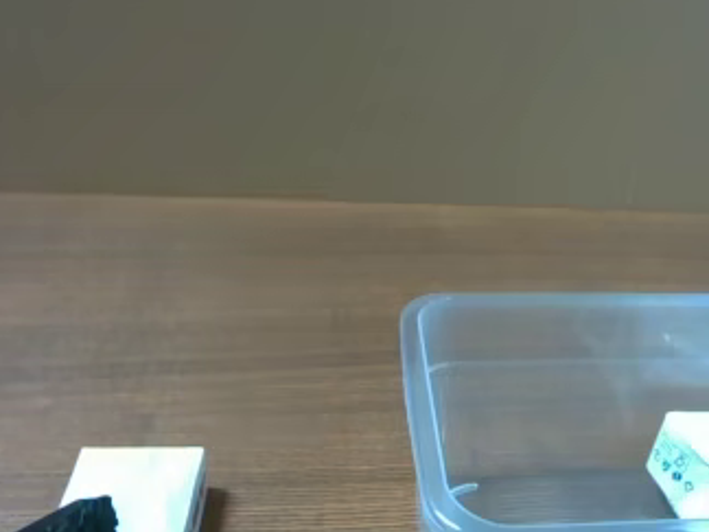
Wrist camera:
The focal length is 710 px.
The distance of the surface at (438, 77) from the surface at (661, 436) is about 35.3 cm.
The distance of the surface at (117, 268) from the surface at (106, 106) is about 14.6 cm.
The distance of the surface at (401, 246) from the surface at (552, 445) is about 25.1 cm.
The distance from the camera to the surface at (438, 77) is 56.8 cm.
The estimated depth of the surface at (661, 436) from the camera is 30.9 cm.
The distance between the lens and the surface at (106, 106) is 58.7 cm.
